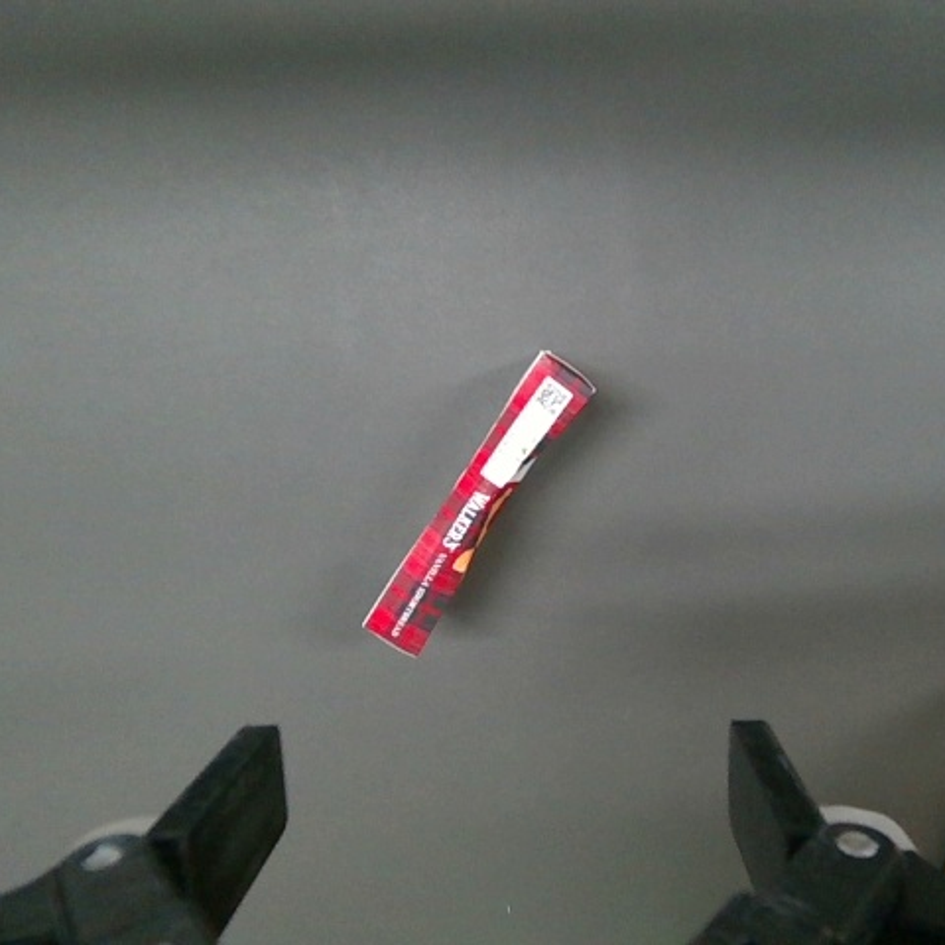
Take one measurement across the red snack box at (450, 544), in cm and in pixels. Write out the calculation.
Physical span ≈ 21.9 cm
Endpoints: (386, 642), (570, 367)
Apparent span = √((570 − 386)² + (642 − 367)²) = 331 px
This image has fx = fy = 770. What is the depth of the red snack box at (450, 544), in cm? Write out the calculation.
Depth = focal length × physical span / apparent span = 770 × 21.9 / 331 = 50.9 cm
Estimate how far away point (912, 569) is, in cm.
57.9
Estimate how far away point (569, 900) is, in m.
0.616
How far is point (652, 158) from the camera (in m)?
0.531
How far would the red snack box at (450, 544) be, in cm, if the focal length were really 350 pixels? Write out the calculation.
Depth = focal length × physical span / apparent span = 350 × 21.9 / 331 = 23.2 cm
